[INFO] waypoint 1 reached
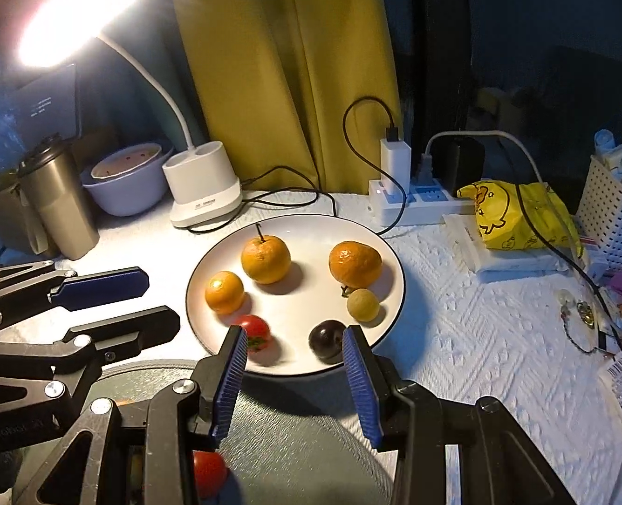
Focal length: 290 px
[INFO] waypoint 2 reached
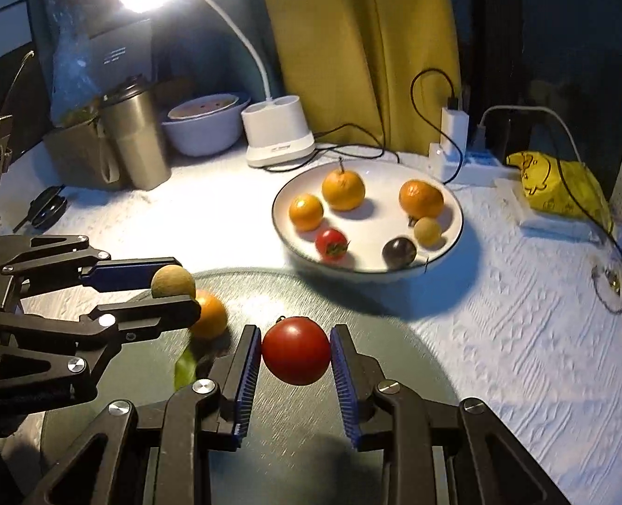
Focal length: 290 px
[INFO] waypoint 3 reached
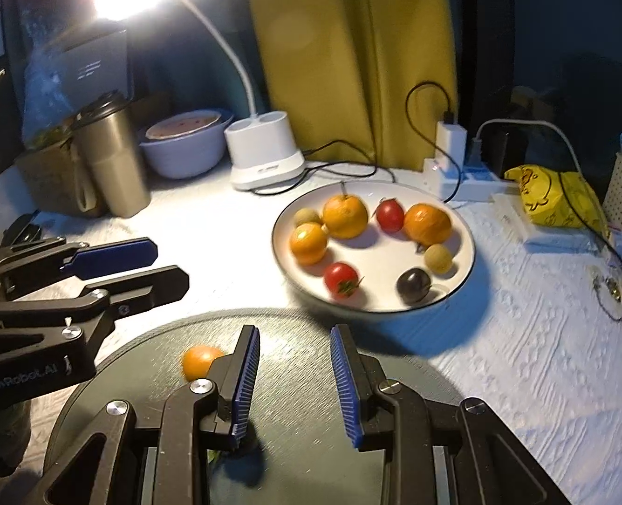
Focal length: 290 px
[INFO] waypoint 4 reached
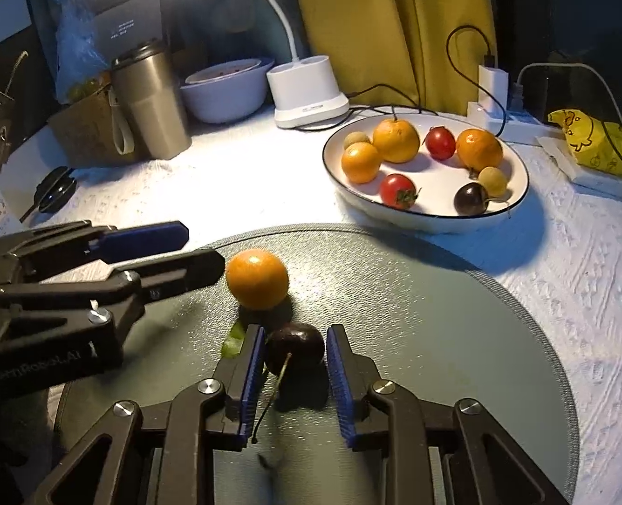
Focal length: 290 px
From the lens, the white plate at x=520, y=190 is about 6.7 inches away.
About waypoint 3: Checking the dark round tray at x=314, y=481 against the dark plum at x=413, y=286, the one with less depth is the dark round tray.
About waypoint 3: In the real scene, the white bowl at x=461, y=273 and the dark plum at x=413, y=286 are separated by 1.8 inches, point to point.
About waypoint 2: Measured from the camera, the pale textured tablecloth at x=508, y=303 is 7.5 inches away.
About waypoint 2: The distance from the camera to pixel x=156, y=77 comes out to 15.5 inches.
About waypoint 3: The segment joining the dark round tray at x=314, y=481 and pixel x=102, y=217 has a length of 16.2 inches.
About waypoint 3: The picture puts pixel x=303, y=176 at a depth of 15.0 inches.
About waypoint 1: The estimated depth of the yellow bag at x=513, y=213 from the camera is 8.5 inches.
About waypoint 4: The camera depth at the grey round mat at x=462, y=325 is 5.3 inches.
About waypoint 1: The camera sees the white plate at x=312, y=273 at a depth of 10.1 inches.
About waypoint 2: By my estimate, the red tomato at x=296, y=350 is 4.3 inches from the camera.
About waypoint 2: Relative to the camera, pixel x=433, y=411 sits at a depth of 2.7 inches.
